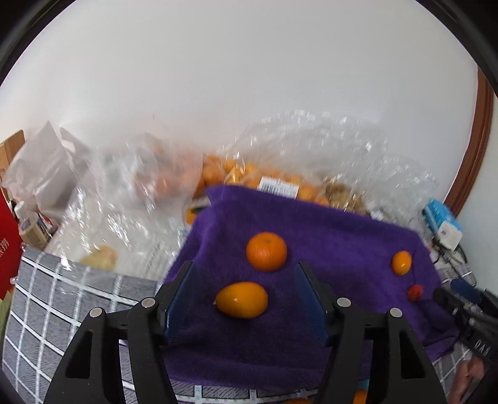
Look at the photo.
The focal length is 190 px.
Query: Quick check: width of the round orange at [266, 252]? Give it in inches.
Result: Best guess: 1.7 inches.
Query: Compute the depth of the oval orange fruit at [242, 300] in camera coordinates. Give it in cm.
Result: Approximately 13.9 centimetres.
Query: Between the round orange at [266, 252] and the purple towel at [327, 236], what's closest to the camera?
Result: The round orange, by the look of it.
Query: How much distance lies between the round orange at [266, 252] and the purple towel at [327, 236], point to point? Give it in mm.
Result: Roughly 111 millimetres.
